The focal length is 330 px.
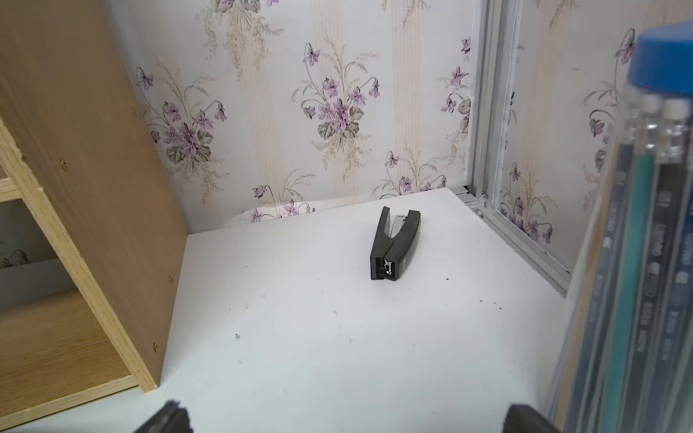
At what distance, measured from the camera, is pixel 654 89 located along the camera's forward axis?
11.9 cm

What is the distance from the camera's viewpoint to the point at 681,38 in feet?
0.362

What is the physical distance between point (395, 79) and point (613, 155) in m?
0.381

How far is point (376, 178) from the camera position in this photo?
1.767ft

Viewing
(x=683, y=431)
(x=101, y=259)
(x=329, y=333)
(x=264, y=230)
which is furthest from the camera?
(x=264, y=230)

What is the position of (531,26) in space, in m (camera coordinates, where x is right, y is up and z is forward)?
(0.227, 0.216, 0.423)

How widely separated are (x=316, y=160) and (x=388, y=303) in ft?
0.865

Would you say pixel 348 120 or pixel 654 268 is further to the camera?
pixel 348 120

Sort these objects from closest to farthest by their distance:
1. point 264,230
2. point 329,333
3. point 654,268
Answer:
point 654,268, point 329,333, point 264,230

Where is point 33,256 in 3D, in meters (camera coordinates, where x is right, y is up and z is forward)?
(-0.490, -0.060, 0.500)

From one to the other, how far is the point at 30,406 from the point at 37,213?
0.145 meters

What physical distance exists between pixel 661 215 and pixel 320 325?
239mm

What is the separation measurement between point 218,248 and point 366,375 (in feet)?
0.882

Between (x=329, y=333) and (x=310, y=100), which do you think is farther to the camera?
(x=310, y=100)

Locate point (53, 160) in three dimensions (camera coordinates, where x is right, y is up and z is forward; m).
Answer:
(-0.182, 0.032, 0.202)

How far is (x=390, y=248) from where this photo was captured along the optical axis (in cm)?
35.1

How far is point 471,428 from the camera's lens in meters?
0.209

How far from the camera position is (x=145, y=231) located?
1.062 ft

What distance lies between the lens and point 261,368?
0.857ft

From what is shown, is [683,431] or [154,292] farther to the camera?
[154,292]

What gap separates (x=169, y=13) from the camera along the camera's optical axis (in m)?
0.404

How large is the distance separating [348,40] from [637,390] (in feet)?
1.445

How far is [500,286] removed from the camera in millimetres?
318
